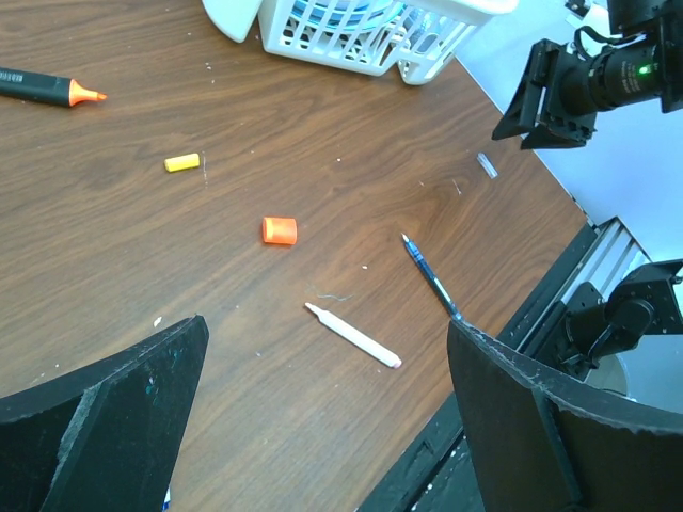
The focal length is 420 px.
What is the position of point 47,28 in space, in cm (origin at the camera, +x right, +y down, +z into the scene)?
(-29.4, -22.6, 40.3)

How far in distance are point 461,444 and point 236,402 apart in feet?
0.755

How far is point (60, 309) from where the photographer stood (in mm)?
314

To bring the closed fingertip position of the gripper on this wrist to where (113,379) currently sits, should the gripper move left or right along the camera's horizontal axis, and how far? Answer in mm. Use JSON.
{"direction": "left", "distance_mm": 42}

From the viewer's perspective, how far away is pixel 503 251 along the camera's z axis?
1.868 ft

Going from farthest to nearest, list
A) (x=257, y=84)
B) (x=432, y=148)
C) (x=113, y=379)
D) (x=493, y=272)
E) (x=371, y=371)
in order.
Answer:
(x=432, y=148)
(x=493, y=272)
(x=257, y=84)
(x=371, y=371)
(x=113, y=379)

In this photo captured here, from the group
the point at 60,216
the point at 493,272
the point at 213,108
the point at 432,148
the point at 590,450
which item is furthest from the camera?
the point at 432,148

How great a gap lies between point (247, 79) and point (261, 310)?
0.283 meters

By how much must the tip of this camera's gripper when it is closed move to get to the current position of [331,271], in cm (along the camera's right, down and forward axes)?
(-0.9, -1.2, 28.6)

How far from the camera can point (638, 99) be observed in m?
0.399

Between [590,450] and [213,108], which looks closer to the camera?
[590,450]

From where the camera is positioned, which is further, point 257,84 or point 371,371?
point 257,84

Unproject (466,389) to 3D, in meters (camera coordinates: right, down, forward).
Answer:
(0.036, 0.039, 0.124)

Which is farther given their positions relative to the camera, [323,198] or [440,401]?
[323,198]

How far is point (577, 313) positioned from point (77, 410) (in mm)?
590

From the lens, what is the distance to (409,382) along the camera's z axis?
0.422 m

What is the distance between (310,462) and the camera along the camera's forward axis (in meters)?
0.349

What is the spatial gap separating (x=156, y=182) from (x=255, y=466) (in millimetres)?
267

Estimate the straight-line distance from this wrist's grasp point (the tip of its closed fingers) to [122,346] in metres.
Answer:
0.246

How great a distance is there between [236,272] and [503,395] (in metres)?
0.324

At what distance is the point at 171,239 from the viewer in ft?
1.224

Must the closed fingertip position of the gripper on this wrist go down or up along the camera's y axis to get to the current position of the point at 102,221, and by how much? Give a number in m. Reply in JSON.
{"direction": "up", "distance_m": 0.057}

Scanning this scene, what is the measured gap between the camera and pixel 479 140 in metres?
0.651

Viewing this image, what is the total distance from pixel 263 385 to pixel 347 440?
0.298 ft

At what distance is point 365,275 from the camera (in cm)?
45.1

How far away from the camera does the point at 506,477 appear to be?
0.312 feet

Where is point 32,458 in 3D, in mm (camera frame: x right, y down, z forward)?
(-50, 32, 66)
